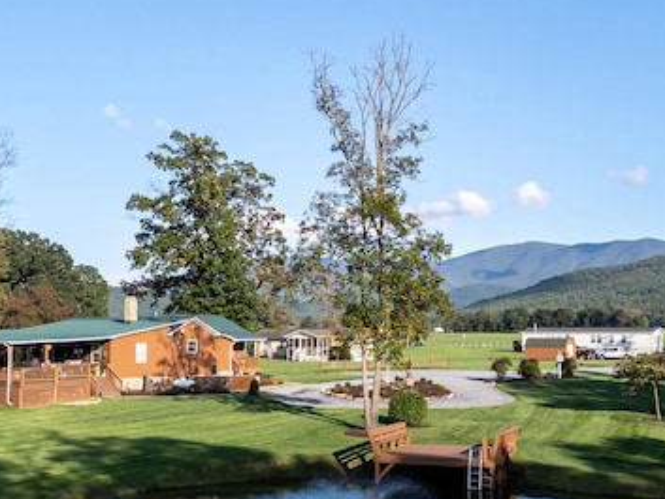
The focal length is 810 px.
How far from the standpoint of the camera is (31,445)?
27.3 meters

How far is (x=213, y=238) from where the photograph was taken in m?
65.6

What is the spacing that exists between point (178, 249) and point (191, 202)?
4.07 metres

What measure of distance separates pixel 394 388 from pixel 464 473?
1815 centimetres

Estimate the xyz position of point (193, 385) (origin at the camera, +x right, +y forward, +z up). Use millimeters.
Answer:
(-8252, 47937, -8083)

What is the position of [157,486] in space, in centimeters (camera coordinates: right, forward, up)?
(-505, 2319, -686)

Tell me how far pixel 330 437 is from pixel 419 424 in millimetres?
4181

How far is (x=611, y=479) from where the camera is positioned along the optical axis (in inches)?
900

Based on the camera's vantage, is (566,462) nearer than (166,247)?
Yes

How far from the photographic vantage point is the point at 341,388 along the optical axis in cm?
4418

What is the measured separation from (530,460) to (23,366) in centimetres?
3110

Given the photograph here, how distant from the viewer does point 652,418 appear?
3235 cm

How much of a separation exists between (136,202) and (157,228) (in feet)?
8.97

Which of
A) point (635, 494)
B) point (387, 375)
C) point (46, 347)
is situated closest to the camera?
point (635, 494)

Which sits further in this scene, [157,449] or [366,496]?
[157,449]

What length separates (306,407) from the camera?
38.0 m

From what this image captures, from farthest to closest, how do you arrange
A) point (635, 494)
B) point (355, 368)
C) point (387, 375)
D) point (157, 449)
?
point (355, 368)
point (387, 375)
point (157, 449)
point (635, 494)

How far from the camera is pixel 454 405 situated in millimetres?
38063

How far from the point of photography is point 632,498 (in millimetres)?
21823

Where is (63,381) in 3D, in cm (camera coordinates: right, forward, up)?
(-1321, 4006, -652)

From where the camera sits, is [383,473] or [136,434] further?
[136,434]

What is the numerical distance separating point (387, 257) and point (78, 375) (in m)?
18.7

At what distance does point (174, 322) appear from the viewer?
2005 inches
